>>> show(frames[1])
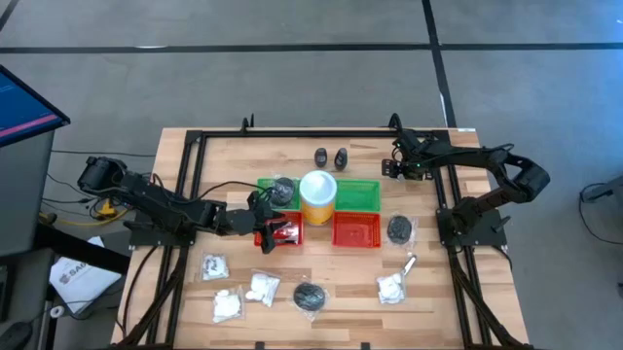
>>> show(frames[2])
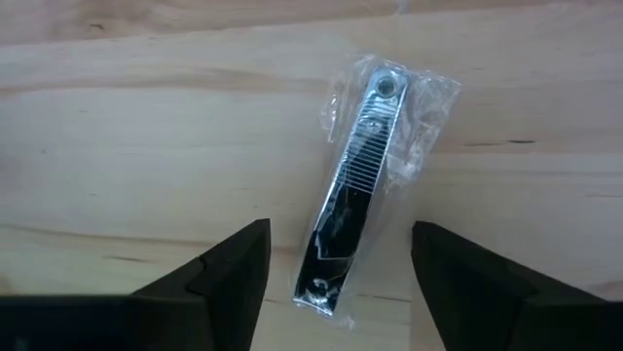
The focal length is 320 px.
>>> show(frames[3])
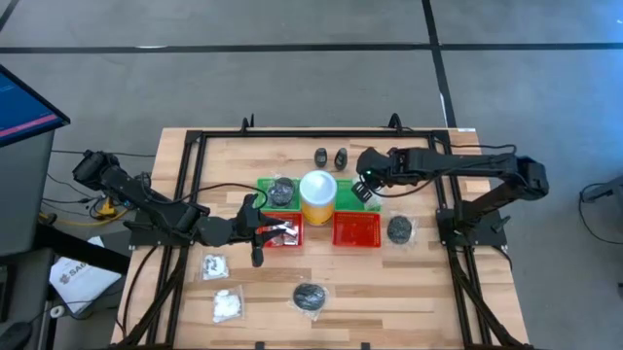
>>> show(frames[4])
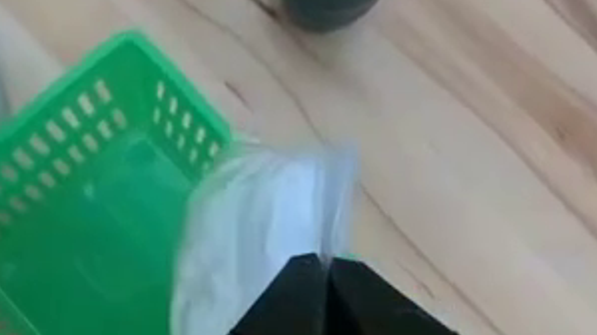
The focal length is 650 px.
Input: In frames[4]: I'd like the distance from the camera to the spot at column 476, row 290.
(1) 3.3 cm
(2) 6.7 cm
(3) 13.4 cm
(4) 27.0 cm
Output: (4) 27.0 cm
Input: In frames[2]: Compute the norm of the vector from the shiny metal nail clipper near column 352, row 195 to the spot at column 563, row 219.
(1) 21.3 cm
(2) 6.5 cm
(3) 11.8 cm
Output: (2) 6.5 cm
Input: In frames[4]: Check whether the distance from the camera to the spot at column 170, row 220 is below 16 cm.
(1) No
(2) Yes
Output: (1) No
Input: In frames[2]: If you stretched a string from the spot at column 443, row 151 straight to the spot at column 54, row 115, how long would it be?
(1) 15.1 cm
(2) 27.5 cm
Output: (1) 15.1 cm
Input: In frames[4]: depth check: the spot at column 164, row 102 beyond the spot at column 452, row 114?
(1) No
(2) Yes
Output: (1) No
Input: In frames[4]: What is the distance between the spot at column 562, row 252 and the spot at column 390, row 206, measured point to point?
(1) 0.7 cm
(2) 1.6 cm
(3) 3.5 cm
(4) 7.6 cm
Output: (4) 7.6 cm
